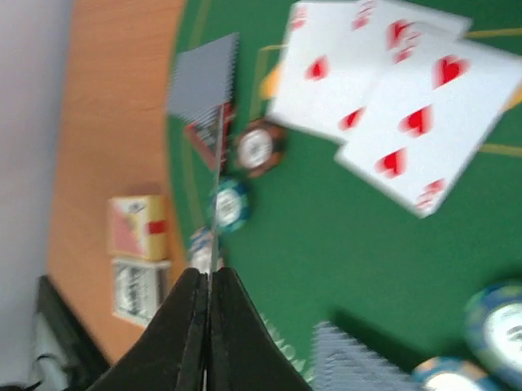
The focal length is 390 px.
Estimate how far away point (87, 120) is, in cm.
58.1
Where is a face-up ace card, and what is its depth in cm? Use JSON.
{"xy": [377, 27], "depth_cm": 22.7}
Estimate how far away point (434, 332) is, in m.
0.20
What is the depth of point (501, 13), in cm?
18.1
